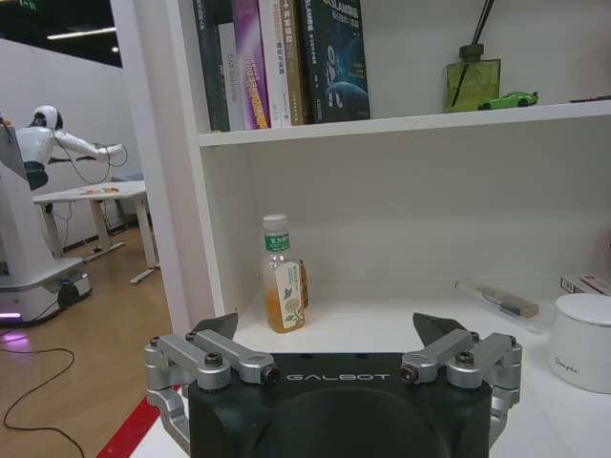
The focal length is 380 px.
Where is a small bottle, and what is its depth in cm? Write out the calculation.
Position in the image: (281, 271)
Endpoints: (276, 215), (286, 331)
Size in the image = √((286 − 276)² + (331 − 215)²) = 116 px
Real size ≈ 19.8 cm
Depth = focal length × real size / size in the image = 380 × 19.8 / 116 = 64.9 cm
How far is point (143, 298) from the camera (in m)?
2.708
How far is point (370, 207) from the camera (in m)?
0.780
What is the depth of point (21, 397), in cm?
170.7
